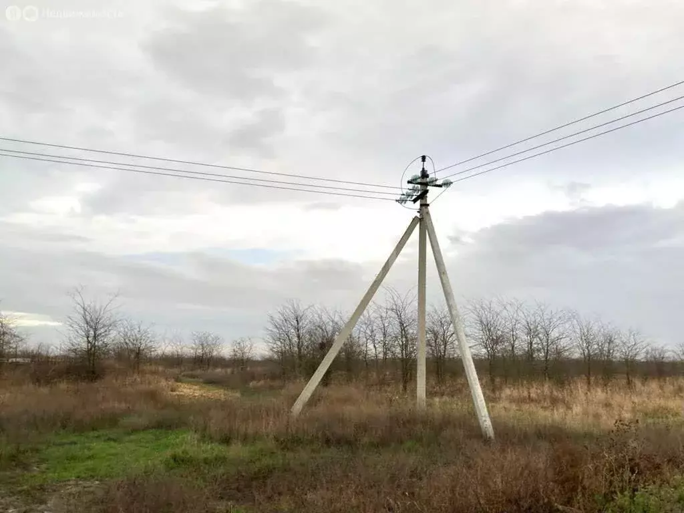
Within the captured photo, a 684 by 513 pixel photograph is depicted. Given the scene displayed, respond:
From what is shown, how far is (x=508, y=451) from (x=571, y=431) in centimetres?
345

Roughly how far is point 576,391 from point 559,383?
3.06 m

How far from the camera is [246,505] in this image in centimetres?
591

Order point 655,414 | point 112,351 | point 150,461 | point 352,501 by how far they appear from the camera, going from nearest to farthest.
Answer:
point 352,501, point 150,461, point 655,414, point 112,351

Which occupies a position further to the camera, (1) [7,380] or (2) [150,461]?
(1) [7,380]

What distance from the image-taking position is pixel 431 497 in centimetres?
521

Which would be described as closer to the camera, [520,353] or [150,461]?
[150,461]

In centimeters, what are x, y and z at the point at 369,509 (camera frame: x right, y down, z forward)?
(29, 260, 502)

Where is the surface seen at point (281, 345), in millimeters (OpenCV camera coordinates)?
(-3327, 4871, 26844)

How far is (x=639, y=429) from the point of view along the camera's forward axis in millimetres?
8969

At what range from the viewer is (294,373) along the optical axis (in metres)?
25.2

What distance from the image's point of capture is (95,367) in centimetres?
2228

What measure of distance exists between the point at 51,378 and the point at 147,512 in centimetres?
1839

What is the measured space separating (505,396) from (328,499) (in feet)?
40.9

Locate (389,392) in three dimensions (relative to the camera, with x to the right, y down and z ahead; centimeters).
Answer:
(166, 473, 1697)

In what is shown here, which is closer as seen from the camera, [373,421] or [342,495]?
[342,495]

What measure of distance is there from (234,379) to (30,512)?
74.8 ft

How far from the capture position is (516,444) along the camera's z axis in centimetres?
835

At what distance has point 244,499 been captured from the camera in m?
6.23

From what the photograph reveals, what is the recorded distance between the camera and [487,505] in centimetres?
484

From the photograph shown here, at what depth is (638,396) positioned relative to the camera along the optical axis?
15.9 m

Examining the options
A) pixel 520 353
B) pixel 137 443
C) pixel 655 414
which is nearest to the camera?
pixel 137 443

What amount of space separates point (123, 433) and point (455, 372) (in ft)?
42.8
